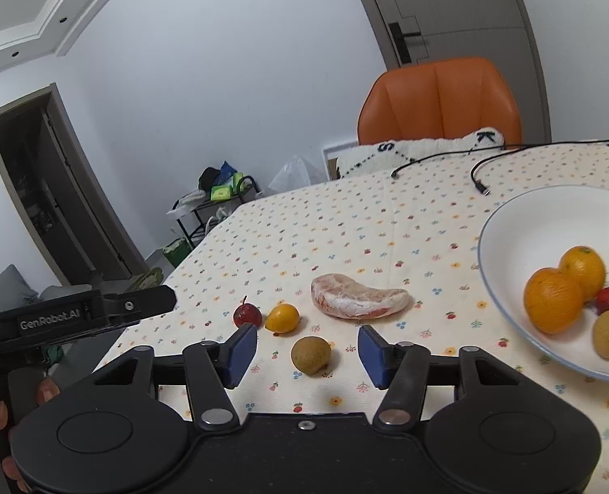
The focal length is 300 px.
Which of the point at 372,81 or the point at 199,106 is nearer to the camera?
the point at 372,81

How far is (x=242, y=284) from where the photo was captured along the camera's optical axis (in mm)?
336

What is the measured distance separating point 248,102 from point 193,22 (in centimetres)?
67.8

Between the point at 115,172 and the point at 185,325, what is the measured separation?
2.608m

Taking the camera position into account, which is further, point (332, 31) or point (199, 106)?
point (199, 106)

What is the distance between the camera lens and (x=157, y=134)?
76.45 inches

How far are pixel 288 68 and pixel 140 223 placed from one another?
1.930 m

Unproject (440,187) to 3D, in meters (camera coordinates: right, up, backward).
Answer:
(0.178, 0.080, -0.366)

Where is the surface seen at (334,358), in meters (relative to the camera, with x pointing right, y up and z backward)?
(0.021, -0.079, -0.204)

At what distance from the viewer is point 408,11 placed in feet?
3.658

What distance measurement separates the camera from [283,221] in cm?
44.9

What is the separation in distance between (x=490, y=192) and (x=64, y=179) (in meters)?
3.137

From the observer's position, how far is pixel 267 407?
7.33 inches

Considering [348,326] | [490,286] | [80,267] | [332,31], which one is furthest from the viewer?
[80,267]

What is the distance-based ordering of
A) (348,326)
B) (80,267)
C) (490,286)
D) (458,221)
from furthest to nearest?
(80,267) → (458,221) → (348,326) → (490,286)

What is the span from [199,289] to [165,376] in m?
0.292

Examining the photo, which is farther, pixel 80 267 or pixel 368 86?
pixel 80 267

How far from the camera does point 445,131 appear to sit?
0.743 meters

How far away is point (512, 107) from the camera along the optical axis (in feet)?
1.732

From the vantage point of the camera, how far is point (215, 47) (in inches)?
58.76

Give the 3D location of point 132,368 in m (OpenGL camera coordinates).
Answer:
(-0.054, -0.037, -0.078)

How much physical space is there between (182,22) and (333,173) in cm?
140.7

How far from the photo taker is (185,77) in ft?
5.390
